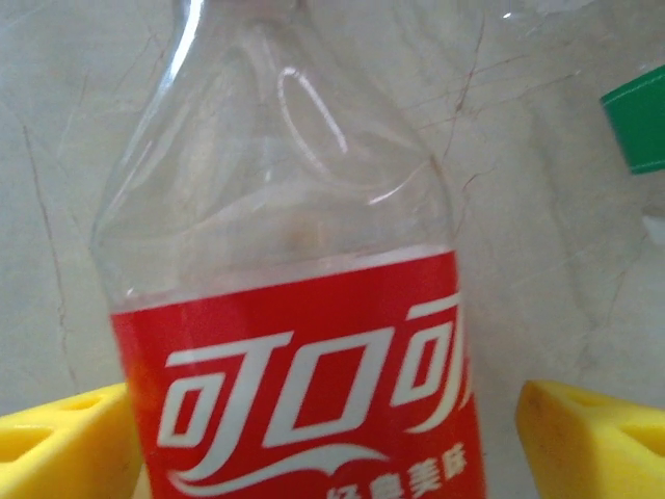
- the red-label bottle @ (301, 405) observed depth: 5.8 cm
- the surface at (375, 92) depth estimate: 11.2 cm
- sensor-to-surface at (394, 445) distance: 6.0 cm
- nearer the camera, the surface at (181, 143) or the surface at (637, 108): the surface at (637, 108)
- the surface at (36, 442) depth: 7.0 cm
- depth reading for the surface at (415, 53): 11.1 cm
